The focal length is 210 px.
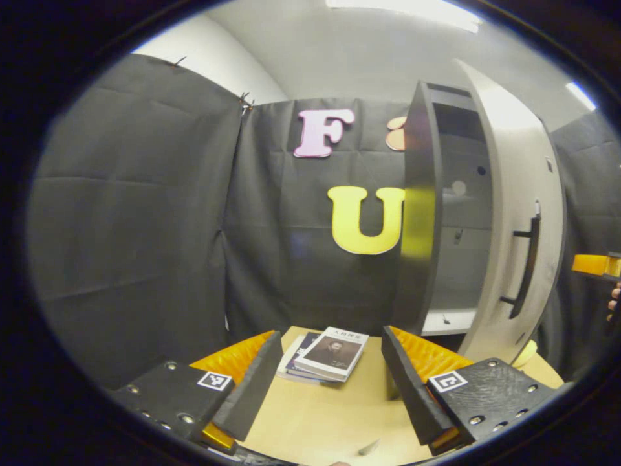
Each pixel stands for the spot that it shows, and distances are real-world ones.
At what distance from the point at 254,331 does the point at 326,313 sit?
422 mm

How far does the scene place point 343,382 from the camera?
521 mm

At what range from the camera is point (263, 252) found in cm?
92.5

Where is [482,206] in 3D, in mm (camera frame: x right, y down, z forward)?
(594, -111, 529)

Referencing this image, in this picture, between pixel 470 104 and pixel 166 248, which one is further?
pixel 166 248

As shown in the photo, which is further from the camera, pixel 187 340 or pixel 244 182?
pixel 244 182

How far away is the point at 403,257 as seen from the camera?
59.1 cm

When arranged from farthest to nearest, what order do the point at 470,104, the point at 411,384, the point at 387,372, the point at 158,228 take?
the point at 158,228 → the point at 387,372 → the point at 470,104 → the point at 411,384

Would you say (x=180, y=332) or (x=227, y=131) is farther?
(x=227, y=131)

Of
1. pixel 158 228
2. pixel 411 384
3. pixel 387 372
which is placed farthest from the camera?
pixel 158 228

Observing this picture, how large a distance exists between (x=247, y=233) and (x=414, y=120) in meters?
0.838

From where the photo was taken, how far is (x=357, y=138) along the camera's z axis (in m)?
0.905

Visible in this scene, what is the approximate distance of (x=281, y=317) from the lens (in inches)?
37.31

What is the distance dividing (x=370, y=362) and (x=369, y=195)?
0.790 m

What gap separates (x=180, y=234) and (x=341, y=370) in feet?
2.668

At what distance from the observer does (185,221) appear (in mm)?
766

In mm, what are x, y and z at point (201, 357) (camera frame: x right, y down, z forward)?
(-544, 660, 710)

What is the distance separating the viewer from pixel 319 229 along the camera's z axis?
34.79 inches

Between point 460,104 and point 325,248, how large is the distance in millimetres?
775

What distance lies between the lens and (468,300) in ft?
1.542

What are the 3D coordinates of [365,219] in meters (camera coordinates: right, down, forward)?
(0.231, -0.065, 0.852)

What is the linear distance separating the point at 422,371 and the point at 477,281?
2.350 ft

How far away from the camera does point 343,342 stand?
621 mm
